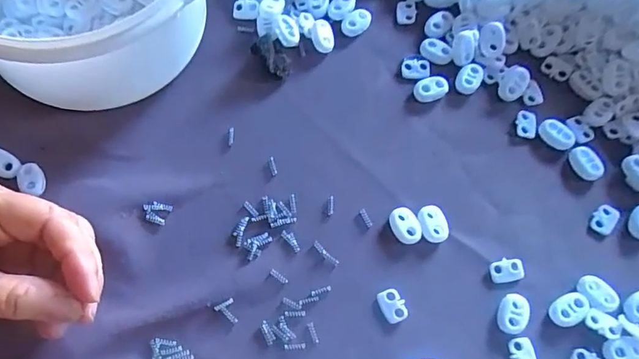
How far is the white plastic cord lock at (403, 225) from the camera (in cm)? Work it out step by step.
Edge pixels: (404, 206), (404, 244)
True span ≈ 2.2 cm
Span in the image = 244 - 206 = 38 px
Focal length ≈ 460 px
Distance from the camera = focal length · true span / span in the image = 460 · 2.2 / 38 = 26.6 cm
